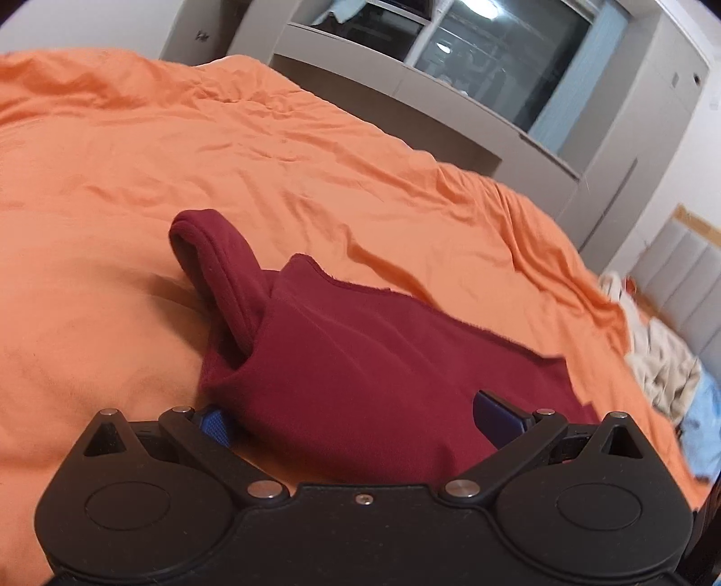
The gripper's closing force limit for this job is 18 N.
How far away does the spot at pixel (317, 88) sit from the point where this was shot (cm)? Leave out the unit.
162

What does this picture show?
A black two-fingered gripper is in front of a dark red piece of fabric lying on an orange-covered bed, with cabinets and a window behind.

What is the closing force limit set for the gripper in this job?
The closing force limit is 18 N.

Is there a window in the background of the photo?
Yes, there is.

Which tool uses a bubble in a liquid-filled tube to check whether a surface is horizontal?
A spirit level uses a bubble in a liquid-filled tube to do this.

ok so the spot at pixel (239, 307) and the spot at pixel (522, 115), which one is further away from the camera in this shot
spot at pixel (522, 115)

For my depth test, please say which of the spot at pixel (132, 115) and the spot at pixel (464, 109) is the farther object.
spot at pixel (464, 109)

Compare the orange bedspread located at (225, 158) with the spot at pixel (346, 51): which one is closer to the camera?
orange bedspread located at (225, 158)

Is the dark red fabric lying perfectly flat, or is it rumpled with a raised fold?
Rumpled, with a raised fold

